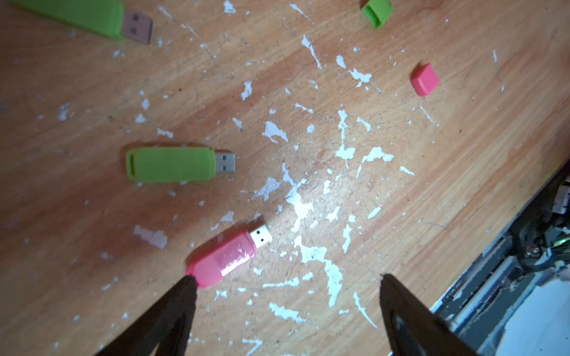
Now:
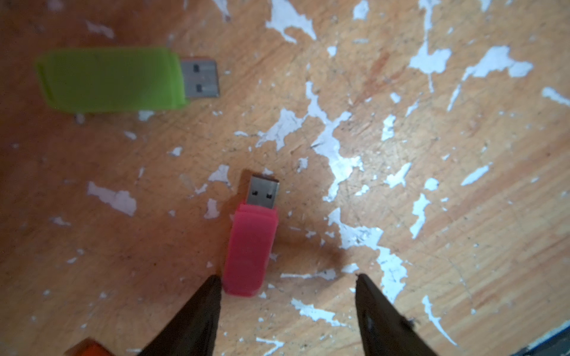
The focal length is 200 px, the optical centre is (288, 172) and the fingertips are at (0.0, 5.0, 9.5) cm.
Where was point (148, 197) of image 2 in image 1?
[176, 234]
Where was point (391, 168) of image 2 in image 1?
[329, 210]
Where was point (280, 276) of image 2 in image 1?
[262, 286]
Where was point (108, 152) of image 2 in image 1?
[154, 205]
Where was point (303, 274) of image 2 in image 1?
[277, 283]
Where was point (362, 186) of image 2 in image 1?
[314, 221]
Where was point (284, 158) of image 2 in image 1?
[268, 206]
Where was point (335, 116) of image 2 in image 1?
[298, 181]
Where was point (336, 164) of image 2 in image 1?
[298, 208]
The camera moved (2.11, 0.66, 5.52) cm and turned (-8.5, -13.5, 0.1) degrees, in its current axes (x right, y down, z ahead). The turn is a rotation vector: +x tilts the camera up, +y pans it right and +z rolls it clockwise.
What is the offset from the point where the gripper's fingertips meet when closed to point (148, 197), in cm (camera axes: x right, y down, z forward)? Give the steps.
Same point in image 1: (176, 234)
Lens distortion: small
Corrected for the turn = (176, 234) rotated by (8.5, 13.5, -0.1) degrees = (234, 199)
Shift in x = 234 - 148 = 86 px
Pixels from centre = 234 - 288 = -54 px
Depth = (focal length * move right - pixels from centre * move ahead) / shift = (200 * 2.11 - (-54) * 5.52) / 86 = (422 - (-298.08)) / 86 = 720.08 / 86 = 8.4 cm
Right of the camera = (x - centre x) * depth / focal length = (148 - 288) * 8.4 / 200 = -5.9 cm
Down from the camera = (y - centre y) * depth / focal length = (197 - 172) * 8.4 / 200 = 1.1 cm
Offset = (right, down, depth) - fingertips = (-5.9, 1.1, 8.4) - (0.0, 5.0, 9.5) = (-5.9, -3.9, -1.1) cm
Is that point where the fingertips would close? no
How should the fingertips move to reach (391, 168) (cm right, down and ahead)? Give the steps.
Same point in image 1: (329, 210)
Lens distortion: small, but non-square pixels can throw off triangulation
Depth by eye ~ 9.1 cm
Right of the camera = (x - centre x) * depth / focal length = (391 - 288) * 9.1 / 200 = 4.7 cm
Down from the camera = (y - centre y) * depth / focal length = (168 - 172) * 9.1 / 200 = -0.2 cm
Offset = (right, down, depth) - fingertips = (4.7, -0.2, 9.1) - (0.0, 5.0, 9.5) = (4.7, -5.2, -0.4) cm
Is that point where the fingertips would close? no
